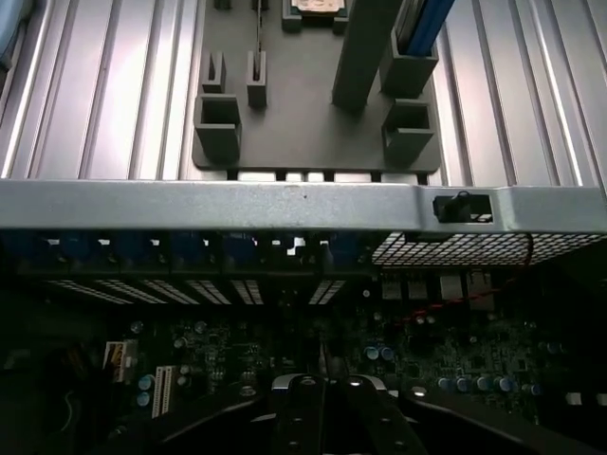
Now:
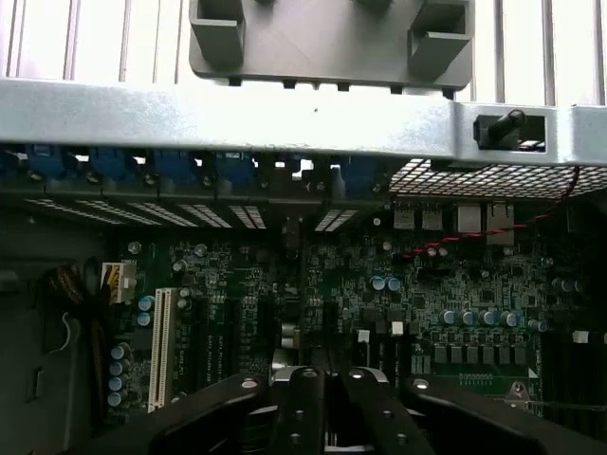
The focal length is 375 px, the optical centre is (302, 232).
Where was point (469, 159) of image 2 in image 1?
[432, 231]
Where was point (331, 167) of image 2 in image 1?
[321, 243]
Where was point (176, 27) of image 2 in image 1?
[181, 131]
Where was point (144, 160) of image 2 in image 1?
[158, 242]
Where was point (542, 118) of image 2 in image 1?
[486, 196]
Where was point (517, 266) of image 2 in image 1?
[503, 331]
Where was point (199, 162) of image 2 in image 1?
[206, 242]
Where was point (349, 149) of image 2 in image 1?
[334, 226]
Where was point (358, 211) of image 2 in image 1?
[347, 281]
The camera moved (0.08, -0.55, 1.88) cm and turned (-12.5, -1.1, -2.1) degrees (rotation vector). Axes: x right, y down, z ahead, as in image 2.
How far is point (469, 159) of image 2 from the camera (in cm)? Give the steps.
Match in image 1: (432, 231)
Lens distortion: small
Corrected for the turn = (432, 231) rotated by (12.5, 1.1, 2.1) degrees = (445, 153)
Disparity in x = 445 − 469 = -24 px
Pixels from centre = 445 − 302 = 143 px
Depth = (focal length × move right − pixels from centre × move ahead) / disparity = (375 × 0.08 − 143 × 1.88) / (-24) = (30 − 268.84) / (-24) = -238.84 / (-24) = 10.0 cm
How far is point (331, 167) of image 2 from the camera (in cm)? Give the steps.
Match in image 1: (321, 243)
Lens distortion: small
Corrected for the turn = (321, 243) rotated by (12.5, 1.1, 2.1) degrees = (330, 161)
Disparity in y = 161 − 167 = -6 px, too small to triangulate
Depth by eye ≈ 13.2 cm
